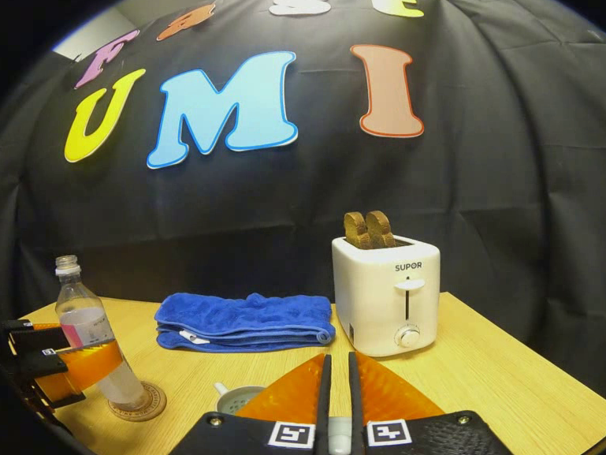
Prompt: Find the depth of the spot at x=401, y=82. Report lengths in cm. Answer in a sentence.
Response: The photo places the spot at x=401, y=82 at a depth of 49.4 cm.

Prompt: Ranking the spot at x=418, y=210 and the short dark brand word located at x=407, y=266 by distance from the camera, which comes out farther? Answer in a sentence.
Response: When the spot at x=418, y=210 and the short dark brand word located at x=407, y=266 are compared by camera distance, the farther is the spot at x=418, y=210.

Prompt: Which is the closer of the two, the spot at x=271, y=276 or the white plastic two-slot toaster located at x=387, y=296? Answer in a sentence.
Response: In the depth comparison of the spot at x=271, y=276 and the white plastic two-slot toaster located at x=387, y=296, the closer one is the white plastic two-slot toaster located at x=387, y=296.

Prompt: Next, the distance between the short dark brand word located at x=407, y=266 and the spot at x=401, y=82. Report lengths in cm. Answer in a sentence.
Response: Measured point to point, the short dark brand word located at x=407, y=266 and the spot at x=401, y=82 are 53.0 cm apart.

